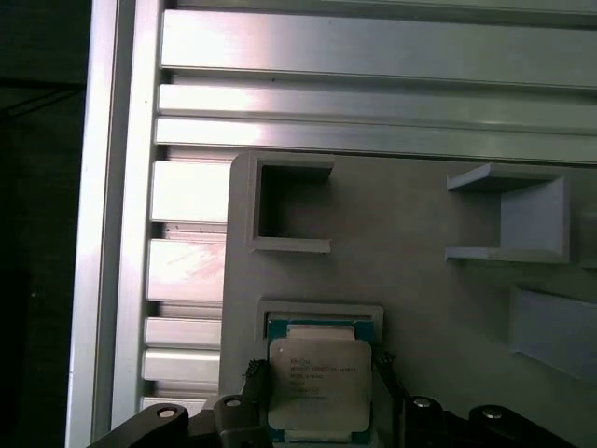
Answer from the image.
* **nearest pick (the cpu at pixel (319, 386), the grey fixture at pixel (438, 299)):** the cpu
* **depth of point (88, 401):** 184 mm
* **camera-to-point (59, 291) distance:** 1029 mm
